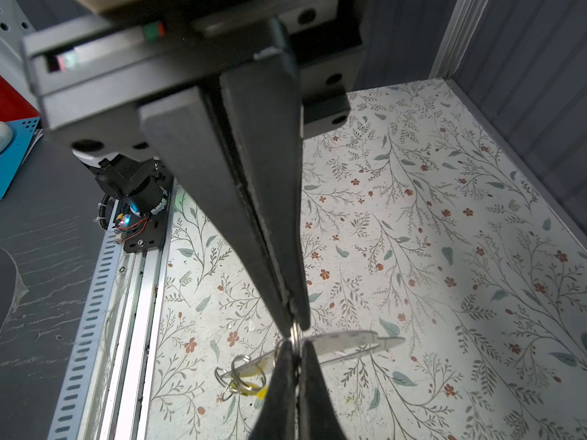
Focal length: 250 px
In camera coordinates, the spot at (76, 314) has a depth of 41cm.
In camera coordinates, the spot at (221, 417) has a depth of 33cm.
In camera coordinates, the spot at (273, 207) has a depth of 8cm.
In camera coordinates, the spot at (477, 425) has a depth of 31cm.
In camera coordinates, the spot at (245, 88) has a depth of 6cm.
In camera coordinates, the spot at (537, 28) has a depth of 46cm.
